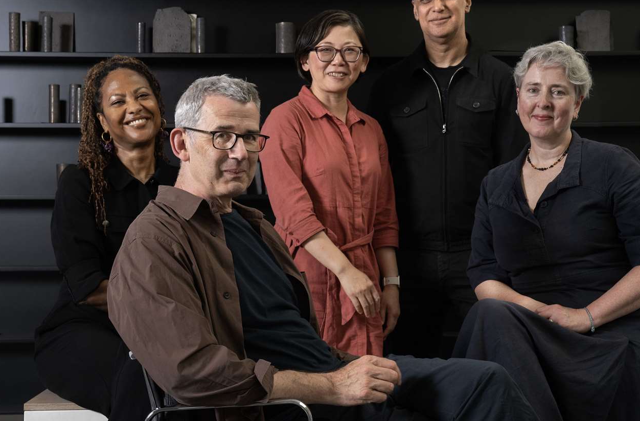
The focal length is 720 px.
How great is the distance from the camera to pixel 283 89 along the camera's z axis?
4005mm

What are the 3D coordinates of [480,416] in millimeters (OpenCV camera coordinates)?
(346, 443, 1555)

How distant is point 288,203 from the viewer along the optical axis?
8.11 feet

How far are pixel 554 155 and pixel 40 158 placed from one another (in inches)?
114

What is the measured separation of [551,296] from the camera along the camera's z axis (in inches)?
84.6

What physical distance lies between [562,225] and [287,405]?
1012 mm

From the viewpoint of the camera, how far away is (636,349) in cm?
200

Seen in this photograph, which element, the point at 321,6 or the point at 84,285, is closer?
the point at 84,285

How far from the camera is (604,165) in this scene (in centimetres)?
213

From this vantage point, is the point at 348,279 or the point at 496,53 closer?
the point at 348,279

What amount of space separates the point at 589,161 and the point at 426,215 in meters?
0.75

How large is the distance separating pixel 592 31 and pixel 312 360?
9.13ft

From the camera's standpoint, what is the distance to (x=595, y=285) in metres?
2.10

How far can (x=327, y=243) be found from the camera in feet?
7.98

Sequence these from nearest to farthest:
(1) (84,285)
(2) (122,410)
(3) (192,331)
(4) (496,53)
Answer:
(3) (192,331), (2) (122,410), (1) (84,285), (4) (496,53)

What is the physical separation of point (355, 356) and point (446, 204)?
3.13ft

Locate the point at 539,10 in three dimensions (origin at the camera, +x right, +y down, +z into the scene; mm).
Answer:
(1217, -1107, 3943)

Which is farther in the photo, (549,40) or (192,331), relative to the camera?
(549,40)

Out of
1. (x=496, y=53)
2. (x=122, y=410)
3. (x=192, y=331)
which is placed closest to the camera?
(x=192, y=331)

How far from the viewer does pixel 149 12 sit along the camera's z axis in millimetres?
3962

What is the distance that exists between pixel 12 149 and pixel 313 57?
219 cm

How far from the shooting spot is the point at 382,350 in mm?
2604

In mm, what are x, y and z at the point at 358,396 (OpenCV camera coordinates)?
(83, 400, 1561)
